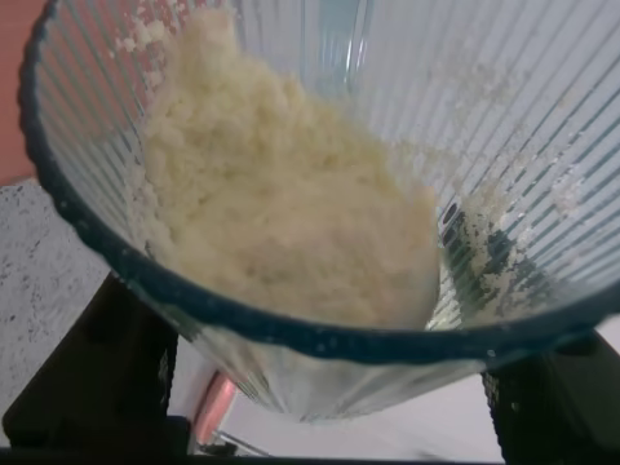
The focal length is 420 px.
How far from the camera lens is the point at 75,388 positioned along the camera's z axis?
68mm

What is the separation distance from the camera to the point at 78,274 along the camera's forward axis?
0.240 metres

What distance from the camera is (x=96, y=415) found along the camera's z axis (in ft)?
0.210

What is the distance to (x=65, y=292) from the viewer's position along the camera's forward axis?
0.768ft

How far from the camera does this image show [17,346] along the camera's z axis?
21.1 centimetres

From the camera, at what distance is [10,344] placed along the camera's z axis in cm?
20.5

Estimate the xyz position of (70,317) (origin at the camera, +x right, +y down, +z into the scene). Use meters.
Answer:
(-0.148, 0.052, 0.249)

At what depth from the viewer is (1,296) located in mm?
186

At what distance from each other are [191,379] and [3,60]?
24.33 inches

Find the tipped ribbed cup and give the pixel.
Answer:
(394,194)

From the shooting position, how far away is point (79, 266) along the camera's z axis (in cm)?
23.8

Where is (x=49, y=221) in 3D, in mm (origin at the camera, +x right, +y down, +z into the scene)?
(-129, -5, 199)
